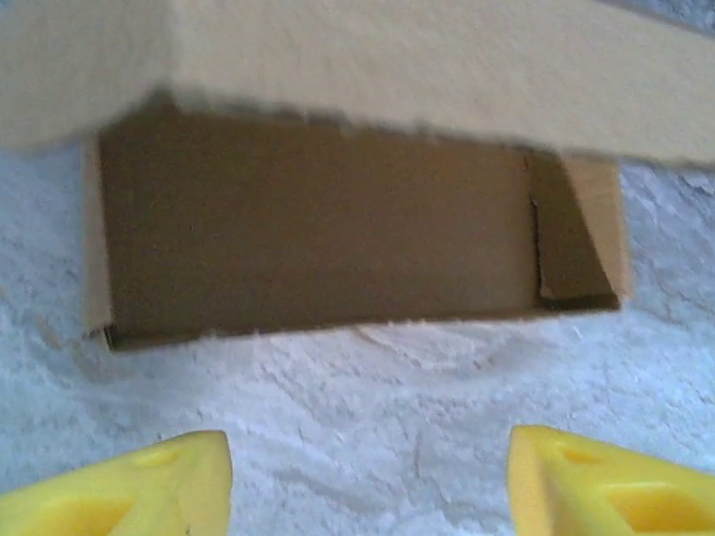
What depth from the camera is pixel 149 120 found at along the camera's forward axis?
7.56 inches

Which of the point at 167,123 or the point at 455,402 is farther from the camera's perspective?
the point at 455,402

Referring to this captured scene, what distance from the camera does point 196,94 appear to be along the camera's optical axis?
4.1 centimetres

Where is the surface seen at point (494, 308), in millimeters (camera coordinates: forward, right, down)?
(252, 60, 18)

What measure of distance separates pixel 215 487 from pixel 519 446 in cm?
4.6

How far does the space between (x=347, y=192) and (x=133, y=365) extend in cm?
10.0

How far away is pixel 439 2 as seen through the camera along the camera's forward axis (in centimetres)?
6.5

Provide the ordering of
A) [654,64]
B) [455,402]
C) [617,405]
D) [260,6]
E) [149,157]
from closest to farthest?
[260,6], [654,64], [149,157], [455,402], [617,405]

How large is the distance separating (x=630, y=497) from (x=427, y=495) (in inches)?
6.47

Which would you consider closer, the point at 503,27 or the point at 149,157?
the point at 503,27

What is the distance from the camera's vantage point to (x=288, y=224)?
211 mm

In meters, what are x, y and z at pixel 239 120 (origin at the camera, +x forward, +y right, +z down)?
(0.207, -0.043, -0.054)

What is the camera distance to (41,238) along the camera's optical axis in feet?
0.57

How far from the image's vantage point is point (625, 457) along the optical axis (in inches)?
3.01

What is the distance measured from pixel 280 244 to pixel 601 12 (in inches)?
5.55

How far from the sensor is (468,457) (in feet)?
0.77

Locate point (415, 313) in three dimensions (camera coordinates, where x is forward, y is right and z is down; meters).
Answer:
(0.233, 0.024, 0.018)

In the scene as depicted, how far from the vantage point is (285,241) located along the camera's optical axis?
20.9 centimetres

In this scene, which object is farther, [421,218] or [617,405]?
[617,405]

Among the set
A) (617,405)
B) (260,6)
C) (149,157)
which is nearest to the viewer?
(260,6)

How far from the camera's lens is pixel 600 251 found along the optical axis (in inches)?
9.56

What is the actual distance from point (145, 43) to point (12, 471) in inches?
6.33

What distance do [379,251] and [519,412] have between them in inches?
3.77
